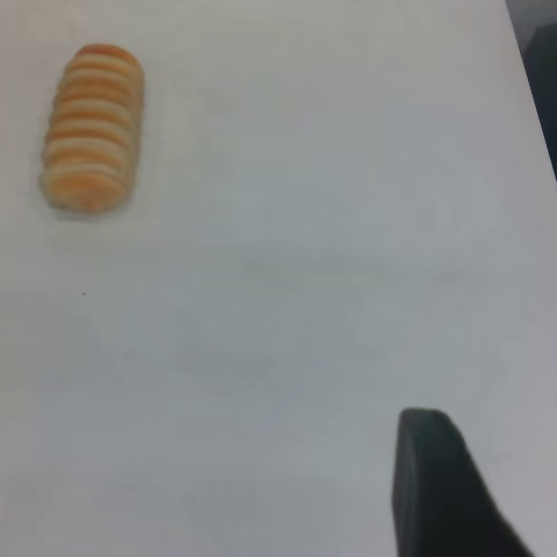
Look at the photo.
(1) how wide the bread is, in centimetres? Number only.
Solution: 7
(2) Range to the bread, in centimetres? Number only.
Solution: 49
